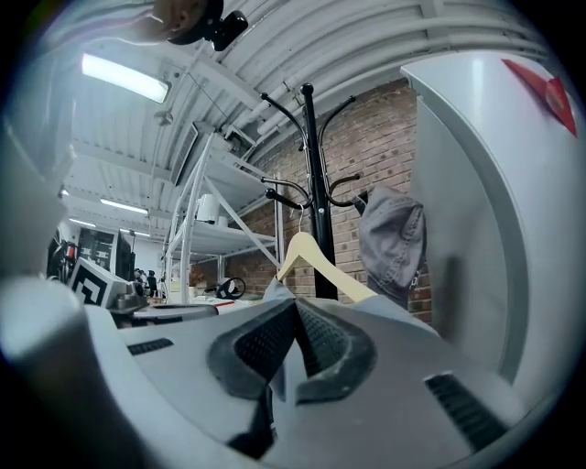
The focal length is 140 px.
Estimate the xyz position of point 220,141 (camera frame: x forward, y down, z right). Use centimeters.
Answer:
(124.8, -99.5, -80.6)

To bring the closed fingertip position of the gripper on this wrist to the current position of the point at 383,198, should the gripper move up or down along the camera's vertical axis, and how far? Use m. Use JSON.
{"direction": "up", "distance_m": 0.108}

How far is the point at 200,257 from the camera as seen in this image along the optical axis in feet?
5.892

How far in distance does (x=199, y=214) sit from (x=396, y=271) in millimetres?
981

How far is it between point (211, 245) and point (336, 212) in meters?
0.983

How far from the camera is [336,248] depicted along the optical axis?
0.793 metres

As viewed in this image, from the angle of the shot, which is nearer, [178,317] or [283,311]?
[283,311]

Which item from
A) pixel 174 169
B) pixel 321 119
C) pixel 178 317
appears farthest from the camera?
pixel 174 169

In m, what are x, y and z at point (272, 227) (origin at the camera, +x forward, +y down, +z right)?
(1.173, -0.042, -0.185)

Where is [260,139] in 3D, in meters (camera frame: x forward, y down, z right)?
(1.252, -0.958, -0.346)

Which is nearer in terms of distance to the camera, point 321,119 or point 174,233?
point 321,119

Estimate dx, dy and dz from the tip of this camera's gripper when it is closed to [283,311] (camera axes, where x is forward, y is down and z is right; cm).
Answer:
(-2.0, 0.1, 0.0)

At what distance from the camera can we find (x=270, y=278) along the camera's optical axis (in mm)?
1076

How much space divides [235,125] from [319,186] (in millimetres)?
1423

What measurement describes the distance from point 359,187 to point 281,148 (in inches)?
38.16

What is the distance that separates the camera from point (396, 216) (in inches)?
7.11

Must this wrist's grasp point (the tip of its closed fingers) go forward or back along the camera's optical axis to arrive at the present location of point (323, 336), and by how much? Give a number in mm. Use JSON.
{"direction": "back", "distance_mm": 36}

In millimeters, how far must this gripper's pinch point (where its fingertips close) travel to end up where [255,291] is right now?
1207

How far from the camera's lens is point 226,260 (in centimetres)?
157.3

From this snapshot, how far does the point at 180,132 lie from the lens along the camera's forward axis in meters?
1.265

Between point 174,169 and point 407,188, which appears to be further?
point 174,169

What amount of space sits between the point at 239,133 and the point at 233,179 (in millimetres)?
671

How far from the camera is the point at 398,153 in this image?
0.626 meters

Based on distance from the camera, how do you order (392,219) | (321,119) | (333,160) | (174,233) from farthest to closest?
(174,233)
(321,119)
(333,160)
(392,219)

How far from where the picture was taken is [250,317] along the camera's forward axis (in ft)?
0.238

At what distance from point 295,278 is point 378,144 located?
1047 millimetres

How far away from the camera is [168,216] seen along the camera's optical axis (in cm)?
311.9
